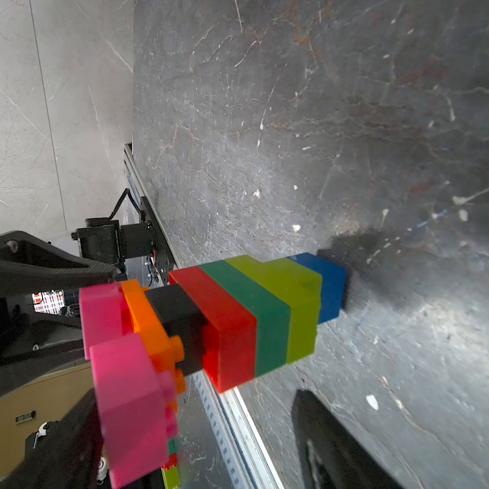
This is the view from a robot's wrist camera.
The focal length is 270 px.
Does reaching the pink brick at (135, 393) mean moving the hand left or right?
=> left
